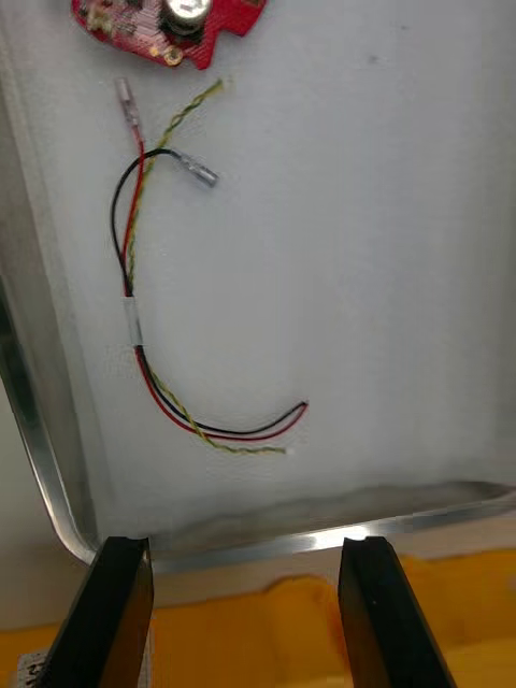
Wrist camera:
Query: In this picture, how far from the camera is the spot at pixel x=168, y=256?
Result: 18.9 cm.
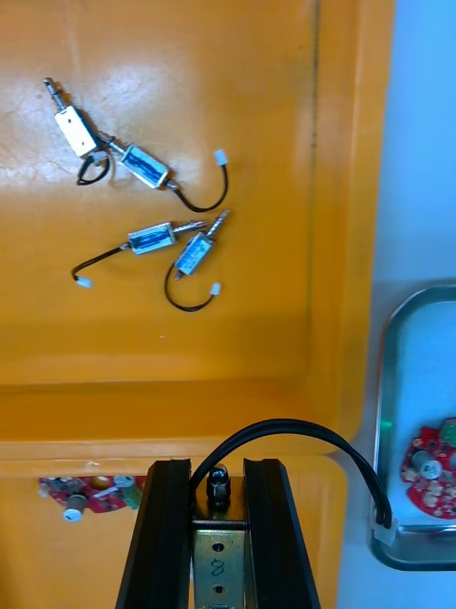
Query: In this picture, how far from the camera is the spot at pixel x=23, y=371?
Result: 30.1 cm.
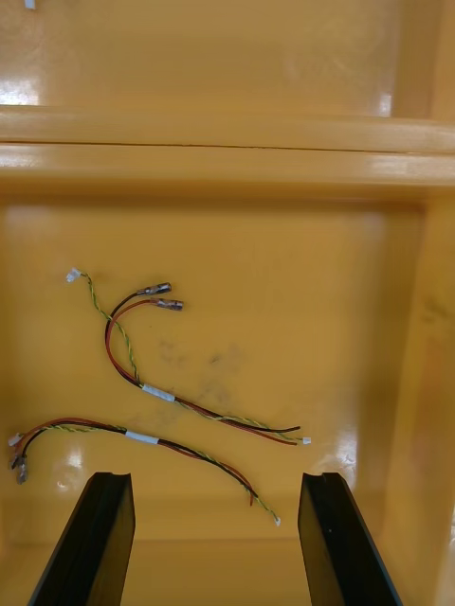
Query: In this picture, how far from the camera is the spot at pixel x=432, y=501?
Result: 24.3 cm.
